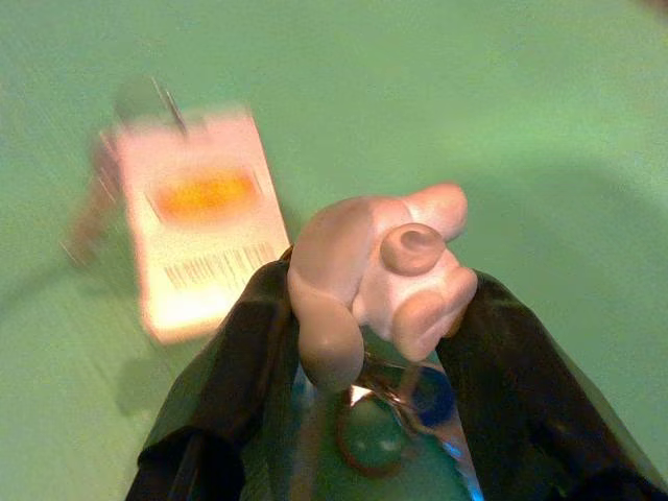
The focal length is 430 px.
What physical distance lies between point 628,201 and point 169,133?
0.598 ft

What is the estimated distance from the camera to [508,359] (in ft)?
0.219

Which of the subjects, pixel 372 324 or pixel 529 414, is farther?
pixel 372 324

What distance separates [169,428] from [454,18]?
223 mm

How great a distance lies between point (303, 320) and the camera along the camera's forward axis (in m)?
0.079

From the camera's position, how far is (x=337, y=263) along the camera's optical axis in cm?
8.1

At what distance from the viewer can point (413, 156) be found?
0.174 meters

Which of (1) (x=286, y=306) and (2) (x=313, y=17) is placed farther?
(2) (x=313, y=17)

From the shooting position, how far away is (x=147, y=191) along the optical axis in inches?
5.71

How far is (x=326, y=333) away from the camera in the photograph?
77 mm

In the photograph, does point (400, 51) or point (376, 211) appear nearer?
point (376, 211)

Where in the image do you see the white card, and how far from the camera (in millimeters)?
[198,236], 139 millimeters

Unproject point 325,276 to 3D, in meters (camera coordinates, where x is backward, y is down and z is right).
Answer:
(-0.081, 0.004, -0.002)

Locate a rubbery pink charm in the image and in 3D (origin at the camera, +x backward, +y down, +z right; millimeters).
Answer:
(372, 278), at (-82, 5, 7)

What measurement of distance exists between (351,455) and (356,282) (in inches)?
2.44

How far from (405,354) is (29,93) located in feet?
0.624

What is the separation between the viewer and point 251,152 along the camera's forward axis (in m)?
0.159

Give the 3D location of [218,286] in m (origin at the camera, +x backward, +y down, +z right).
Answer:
(-0.133, 0.010, -0.036)

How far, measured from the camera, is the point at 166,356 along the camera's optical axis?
5.09 inches
